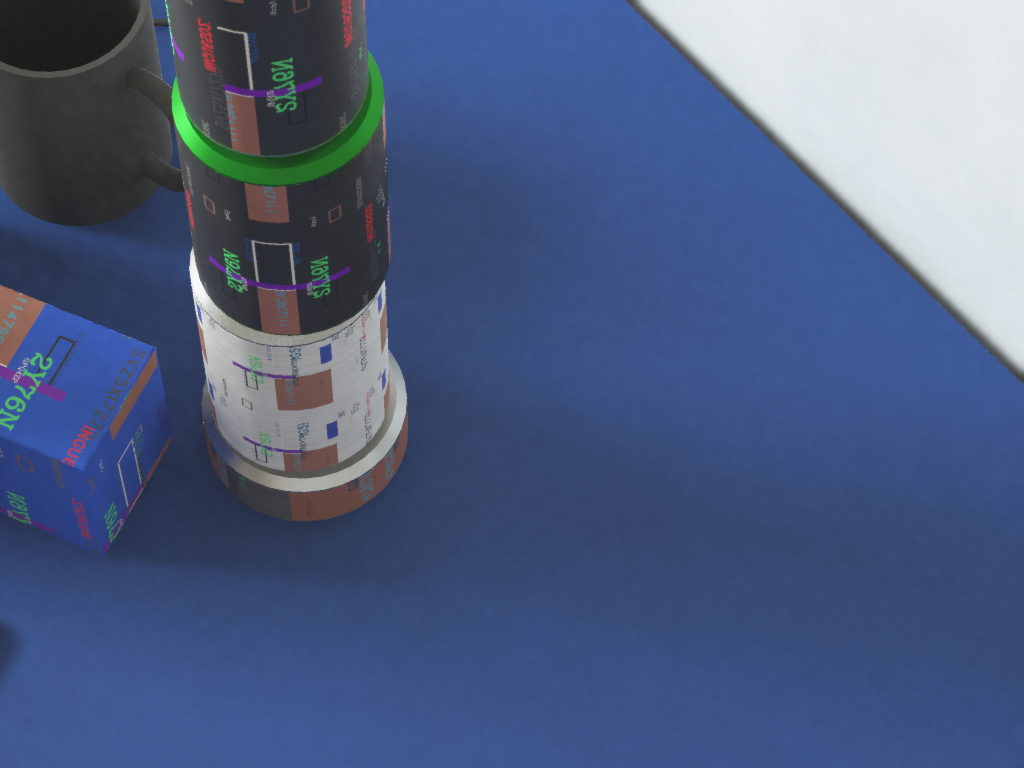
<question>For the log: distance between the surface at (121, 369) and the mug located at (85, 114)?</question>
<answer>0.121 m</answer>
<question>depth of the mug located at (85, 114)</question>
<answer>1.217 m</answer>
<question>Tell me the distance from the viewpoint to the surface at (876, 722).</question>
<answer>1.176 m</answer>
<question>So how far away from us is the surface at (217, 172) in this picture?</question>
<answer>1.003 m</answer>
